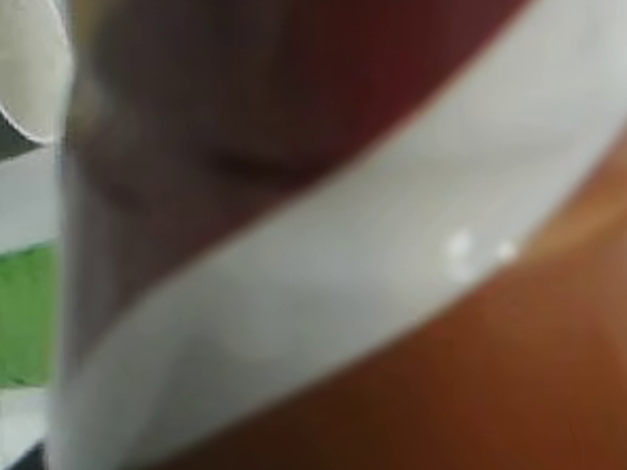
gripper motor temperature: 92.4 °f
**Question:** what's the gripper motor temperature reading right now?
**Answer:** 92.4 °f

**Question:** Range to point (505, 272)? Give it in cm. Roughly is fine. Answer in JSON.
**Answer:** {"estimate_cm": 7}

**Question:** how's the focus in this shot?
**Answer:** it's quite blurry, especially on the object filling most of the frame.

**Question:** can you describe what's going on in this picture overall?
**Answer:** a blurry object fills most of the view, dark red or maroon at the top and orange-brown at the lower right, with a pale diagonal band between them. along the left edge there's a strip of background with something green, some white areas and part of a rounded pale shape at the top.

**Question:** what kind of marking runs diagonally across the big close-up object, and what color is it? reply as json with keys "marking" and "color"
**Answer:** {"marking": "wide band", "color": "whitish grey"}

